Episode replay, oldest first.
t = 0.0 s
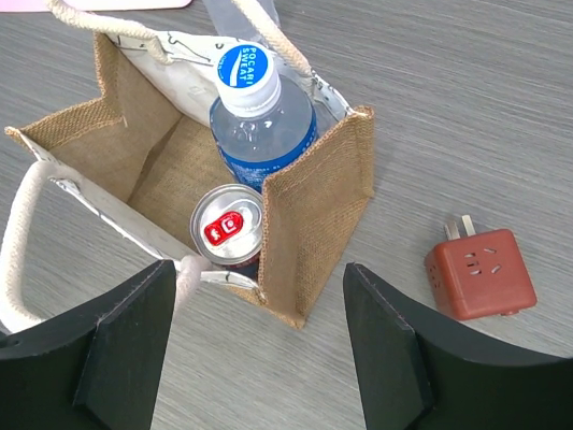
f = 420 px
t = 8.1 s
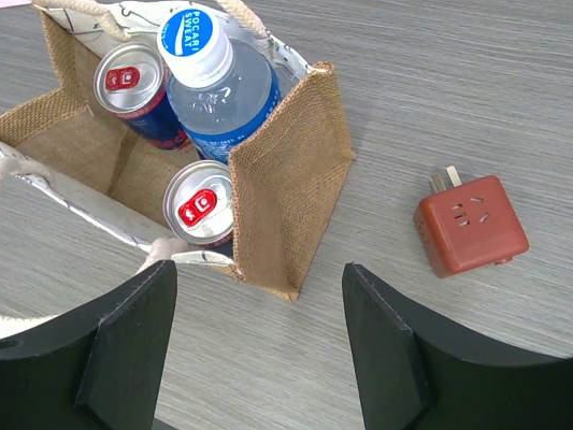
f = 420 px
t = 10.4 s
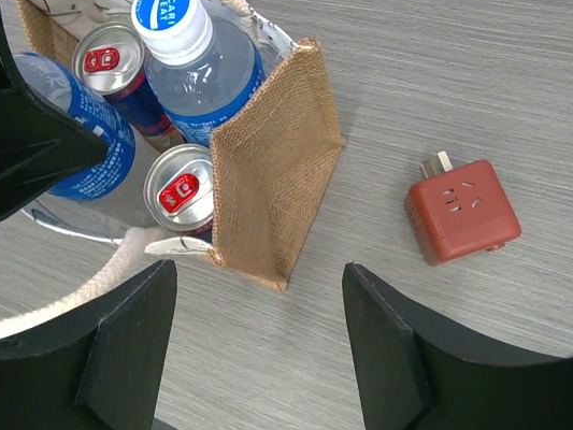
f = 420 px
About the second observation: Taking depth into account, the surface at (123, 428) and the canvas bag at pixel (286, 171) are 21.3 cm apart.
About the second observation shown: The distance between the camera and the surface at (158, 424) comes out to 35.9 cm.
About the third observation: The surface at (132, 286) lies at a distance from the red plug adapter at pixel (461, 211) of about 23.3 cm.
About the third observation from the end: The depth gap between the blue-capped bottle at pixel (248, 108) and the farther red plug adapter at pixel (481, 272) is 9.5 cm.
